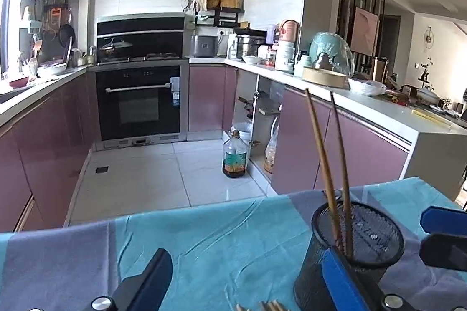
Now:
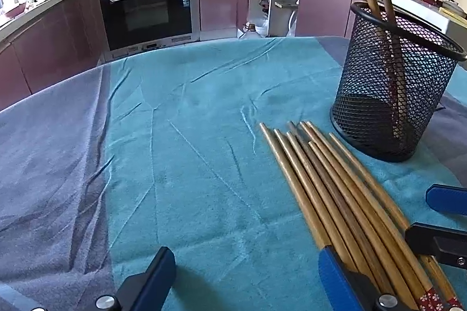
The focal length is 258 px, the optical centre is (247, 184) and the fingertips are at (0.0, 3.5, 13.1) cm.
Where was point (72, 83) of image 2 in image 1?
[84, 234]
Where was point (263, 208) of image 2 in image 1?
out of view
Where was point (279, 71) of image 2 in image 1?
[256, 243]
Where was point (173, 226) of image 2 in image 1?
out of view
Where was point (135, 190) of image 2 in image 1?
out of view
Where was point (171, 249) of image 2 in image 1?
out of view
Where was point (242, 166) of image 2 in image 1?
out of view
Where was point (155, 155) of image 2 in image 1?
out of view
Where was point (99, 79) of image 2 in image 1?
[106, 238]
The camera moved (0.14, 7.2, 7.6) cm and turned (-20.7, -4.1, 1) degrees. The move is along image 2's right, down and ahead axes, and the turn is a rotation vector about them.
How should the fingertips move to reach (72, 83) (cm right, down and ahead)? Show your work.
Same point in image 1: (84, 234)
Lens distortion: too large to triangulate
Depth by eye ≈ 21.4 cm
Right of the camera ≈ -18.7 cm
Down from the camera ≈ -10.8 cm
From the fingertips = (right, down, depth) - fingertips = (-18.7, -10.8, 21.4) - (0.0, 3.5, 13.1) = (-18.7, -14.3, 8.3) cm
Is that point where the fingertips would close? no
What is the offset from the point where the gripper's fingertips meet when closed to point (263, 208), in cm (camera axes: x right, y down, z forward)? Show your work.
Same point in image 1: out of view, so can't triangulate
Depth by eye ≈ 14.4 cm
Right of the camera = (x - centre x) * depth / focal length = (263 - 247) * 14.4 / 258 = 0.9 cm
Down from the camera = (y - centre y) * depth / focal length = (208 - 184) * 14.4 / 258 = 1.3 cm
From the fingertips = (right, down, depth) - fingertips = (0.9, 1.3, 14.4) - (0.0, 3.5, 13.1) = (0.9, -2.2, 1.3) cm
Is that point where the fingertips would close? no
